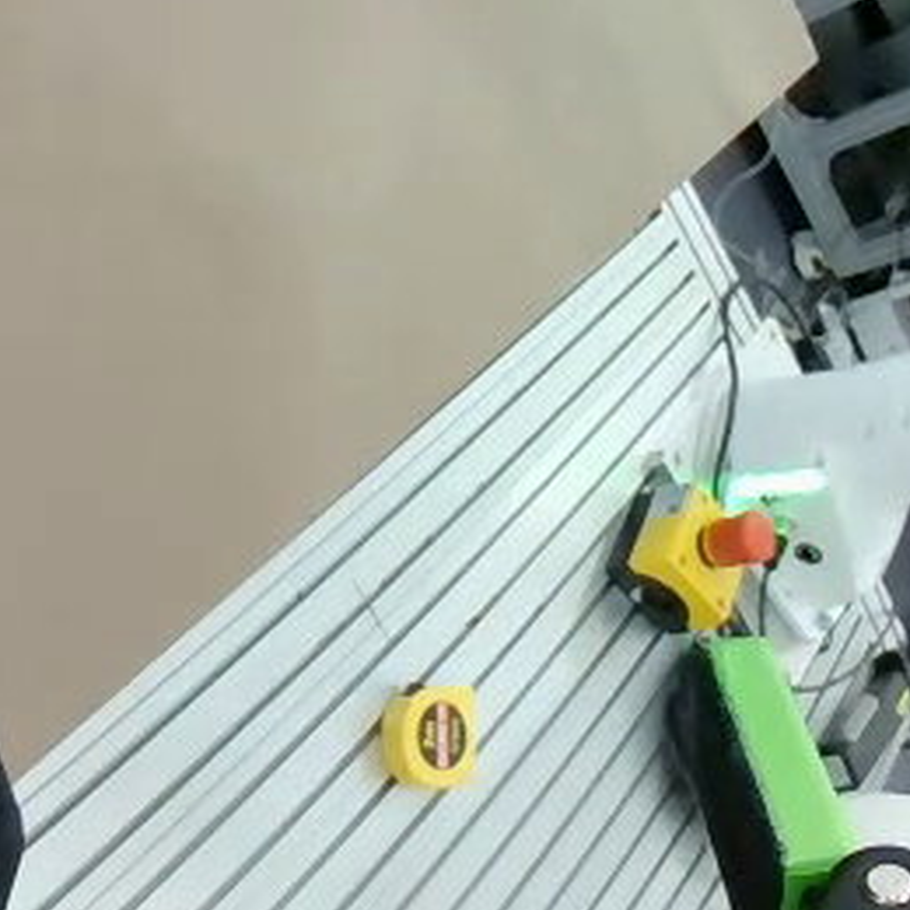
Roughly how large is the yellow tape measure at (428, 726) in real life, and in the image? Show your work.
Physical size: about 5.8 cm
Edges: (428, 687), (428, 789)
Size in the image = 789 - 687 = 102 px
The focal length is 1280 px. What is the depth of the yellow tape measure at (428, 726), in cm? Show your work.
Depth = focal length * physical size / size in the image = 1280 * 5.8 / 102 = 72.8 cm
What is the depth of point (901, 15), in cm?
276.7
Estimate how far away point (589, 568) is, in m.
0.855
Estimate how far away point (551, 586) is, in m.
0.824
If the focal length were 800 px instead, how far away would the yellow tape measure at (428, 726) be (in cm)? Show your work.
Depth = focal length * physical size / size in the image = 800 * 5.8 / 102 = 45.5 cm
